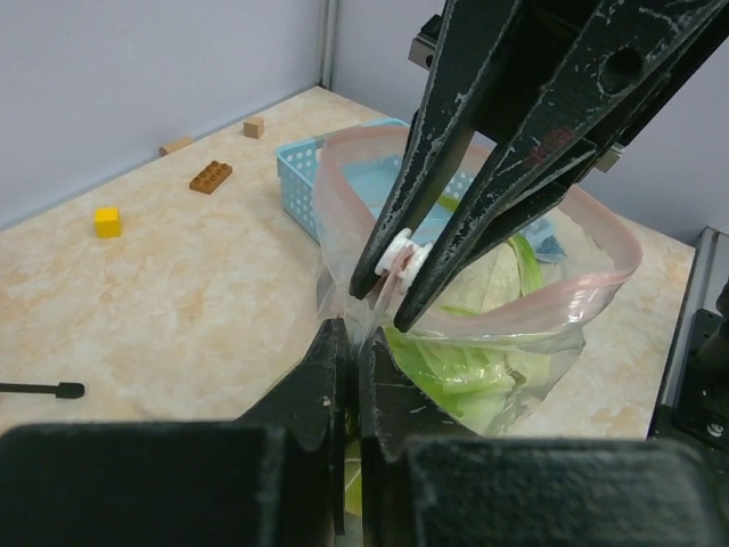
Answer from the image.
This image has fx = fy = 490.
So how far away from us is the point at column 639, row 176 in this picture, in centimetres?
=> Maybe 78 cm.
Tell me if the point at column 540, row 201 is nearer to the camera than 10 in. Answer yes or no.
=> Yes
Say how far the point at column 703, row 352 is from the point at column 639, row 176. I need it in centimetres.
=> ~35 cm
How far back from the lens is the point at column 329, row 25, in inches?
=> Roughly 36 in from the viewpoint.
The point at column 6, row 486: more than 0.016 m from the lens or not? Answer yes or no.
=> Yes
